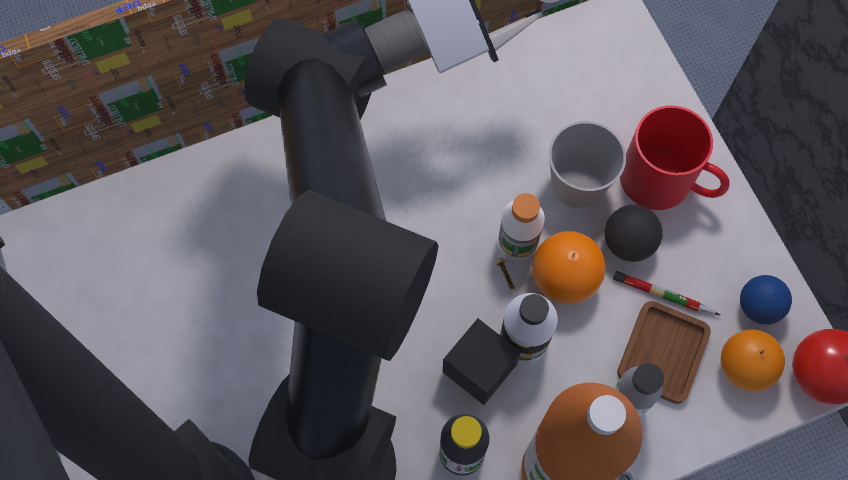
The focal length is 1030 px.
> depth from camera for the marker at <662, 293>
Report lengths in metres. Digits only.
1.196
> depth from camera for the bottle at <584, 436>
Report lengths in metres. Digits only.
0.870
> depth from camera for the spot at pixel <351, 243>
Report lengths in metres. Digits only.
0.753
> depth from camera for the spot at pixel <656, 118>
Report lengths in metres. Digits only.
1.202
